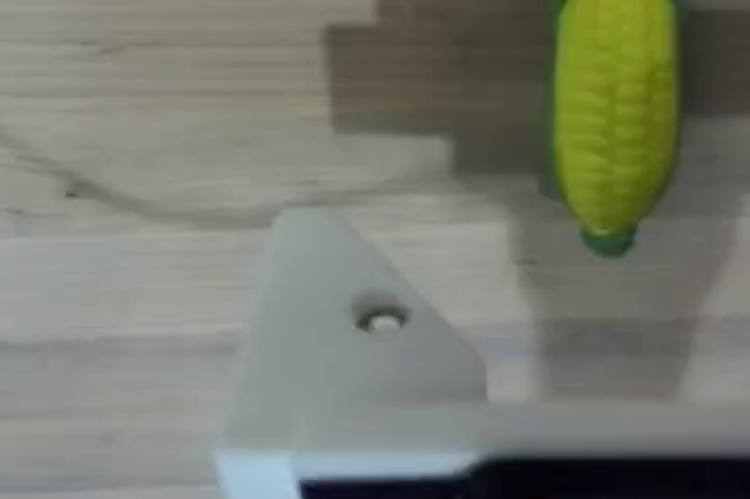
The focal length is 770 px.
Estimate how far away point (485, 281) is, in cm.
25.2
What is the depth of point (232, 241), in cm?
24.3
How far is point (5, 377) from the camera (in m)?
0.26
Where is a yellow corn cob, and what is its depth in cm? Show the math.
Pixel: (616, 102)
Opposite edges: (554, 88), (681, 93)
Size in the image = sqrt((681 - 554)^2 + (93 - 88)^2) = 127 px
Actual size: about 3.3 cm
Depth = focal length * actual size / size in the image = 770 * 3.3 / 127 = 20.0 cm
